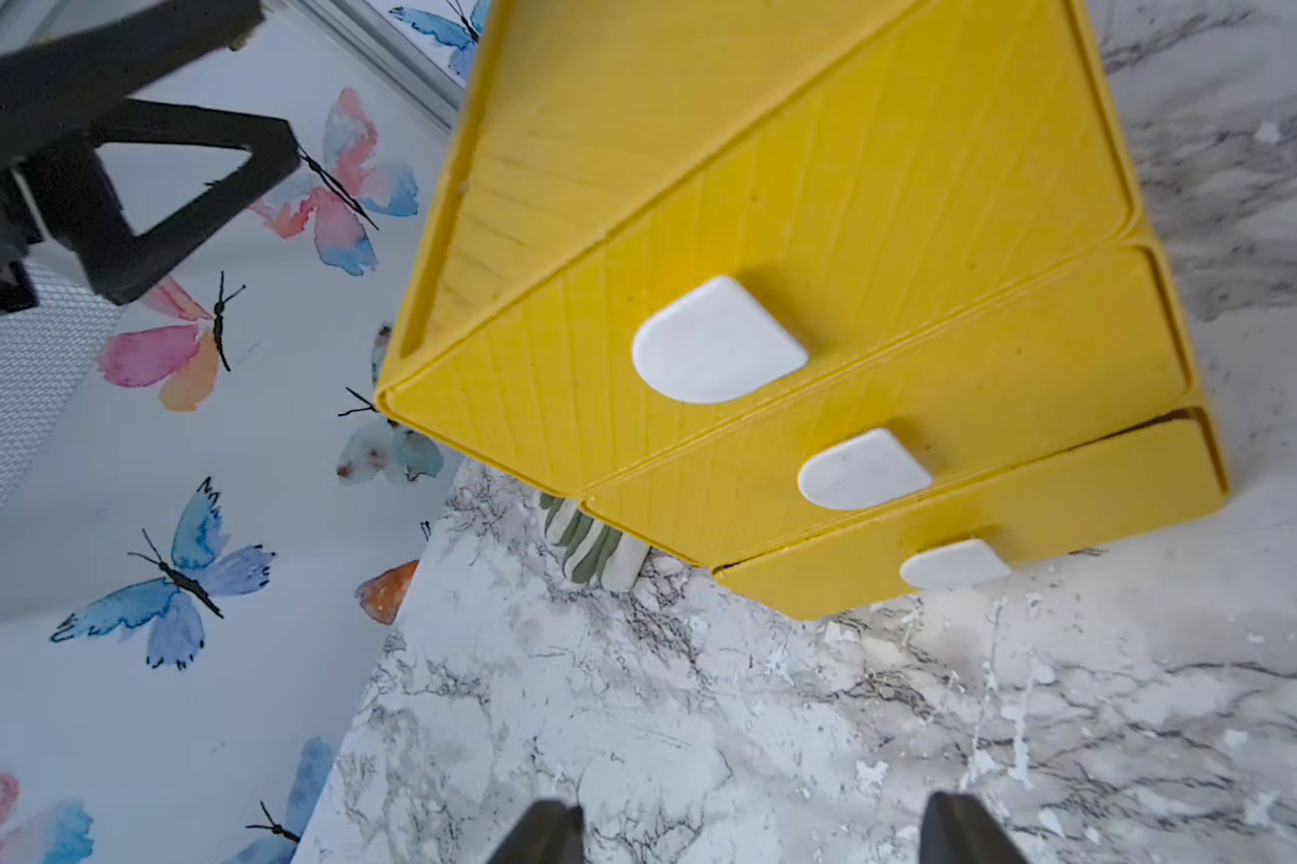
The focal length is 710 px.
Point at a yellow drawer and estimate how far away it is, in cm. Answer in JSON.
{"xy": [933, 173], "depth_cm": 13.5}
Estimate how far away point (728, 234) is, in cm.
14.7
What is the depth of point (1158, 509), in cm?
24.5
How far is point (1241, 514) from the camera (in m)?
0.25
